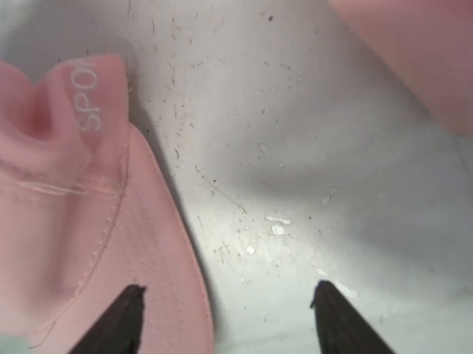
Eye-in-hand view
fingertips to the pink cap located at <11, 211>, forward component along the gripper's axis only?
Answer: 0.016 m.
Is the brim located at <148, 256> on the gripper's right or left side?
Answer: Left.
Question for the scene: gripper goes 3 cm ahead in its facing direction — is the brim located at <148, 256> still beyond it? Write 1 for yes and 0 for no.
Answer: 1
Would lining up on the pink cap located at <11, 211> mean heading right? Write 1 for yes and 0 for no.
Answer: 0
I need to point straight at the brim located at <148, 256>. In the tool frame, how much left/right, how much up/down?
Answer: 0.043 m to the left and 0.029 m down.
